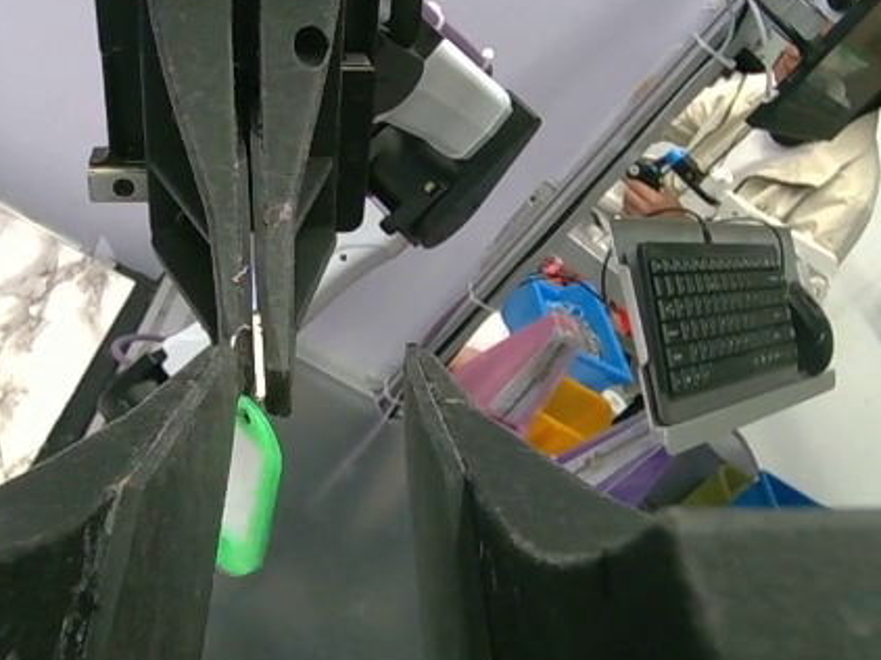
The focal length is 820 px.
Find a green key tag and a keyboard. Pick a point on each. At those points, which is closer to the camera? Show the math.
Green key tag: pixel (255, 454), depth ≈ 15.0 cm
Keyboard: pixel (719, 331), depth ≈ 71.9 cm
Depths: 15.0 < 71.9
Closer: green key tag
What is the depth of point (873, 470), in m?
2.314
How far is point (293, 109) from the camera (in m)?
0.181
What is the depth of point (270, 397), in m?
0.168
